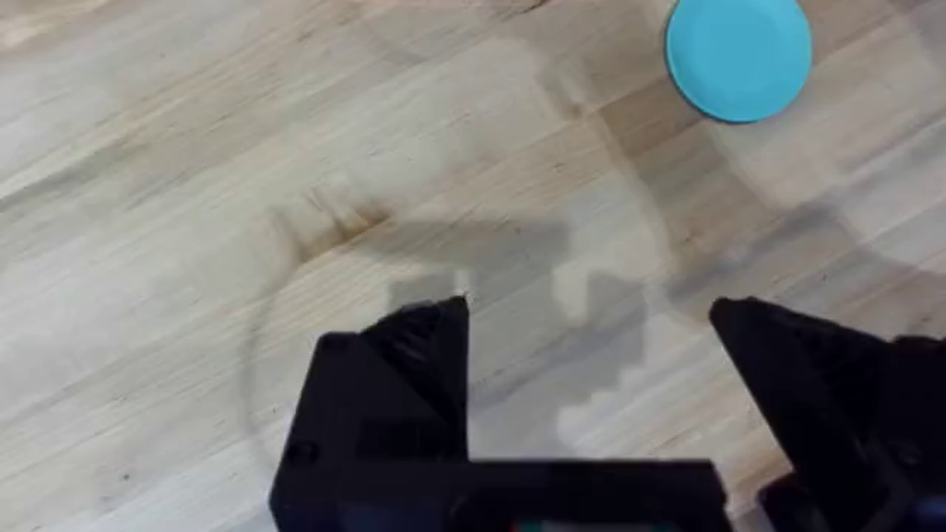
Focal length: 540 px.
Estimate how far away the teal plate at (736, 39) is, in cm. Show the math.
Real size ≈ 11.3 cm
Edges: (667, 61), (810, 61)
Size in the image = 810 - 667 = 143 px
Distance from the camera = focal length × real size / size in the image = 540 × 11.3 / 143 = 42.7 cm
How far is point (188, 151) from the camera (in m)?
0.386
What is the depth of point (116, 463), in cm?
37.8
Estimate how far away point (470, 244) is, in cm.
40.0
